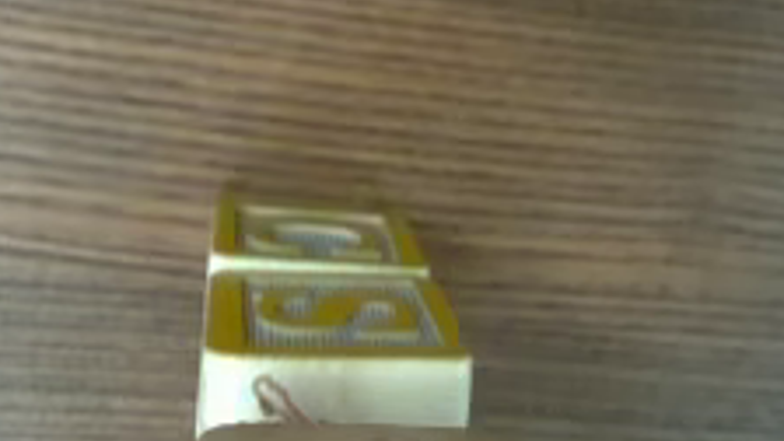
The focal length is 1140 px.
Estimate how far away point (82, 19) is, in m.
0.17
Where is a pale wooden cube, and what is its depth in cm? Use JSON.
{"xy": [334, 348], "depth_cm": 12.4}
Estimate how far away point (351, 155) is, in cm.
17.9
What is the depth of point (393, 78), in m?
0.18
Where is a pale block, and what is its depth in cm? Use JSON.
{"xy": [281, 232], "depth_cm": 16.5}
